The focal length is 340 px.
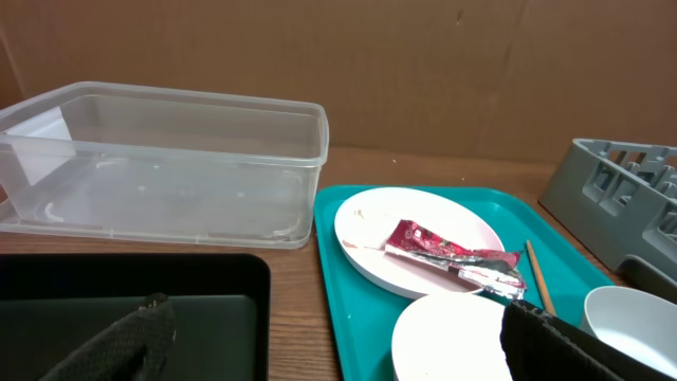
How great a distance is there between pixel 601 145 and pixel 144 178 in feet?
1.948

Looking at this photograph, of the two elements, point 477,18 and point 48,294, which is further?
point 477,18

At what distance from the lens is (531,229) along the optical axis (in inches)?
17.60

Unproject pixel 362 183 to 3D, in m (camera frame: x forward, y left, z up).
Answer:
(0.507, -0.033, 0.011)

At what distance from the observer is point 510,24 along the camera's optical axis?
531 mm

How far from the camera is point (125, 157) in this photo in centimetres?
29.4

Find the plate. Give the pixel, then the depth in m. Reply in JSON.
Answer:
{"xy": [402, 212], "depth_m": 0.433}

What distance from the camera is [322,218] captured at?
41.0cm

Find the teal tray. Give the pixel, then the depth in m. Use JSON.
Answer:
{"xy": [339, 355], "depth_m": 0.249}

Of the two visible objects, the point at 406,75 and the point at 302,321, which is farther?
the point at 406,75

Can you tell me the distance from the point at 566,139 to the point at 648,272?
13.85 inches

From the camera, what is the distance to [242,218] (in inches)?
13.59

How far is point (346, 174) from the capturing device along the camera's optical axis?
20.77 inches

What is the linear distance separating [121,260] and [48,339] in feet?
0.222

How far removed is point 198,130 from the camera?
1.531ft

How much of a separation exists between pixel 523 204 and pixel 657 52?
0.385m

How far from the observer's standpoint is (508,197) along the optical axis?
490 millimetres

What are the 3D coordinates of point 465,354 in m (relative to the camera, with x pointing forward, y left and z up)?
(0.262, -0.097, -0.125)

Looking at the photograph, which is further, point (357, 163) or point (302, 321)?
point (357, 163)
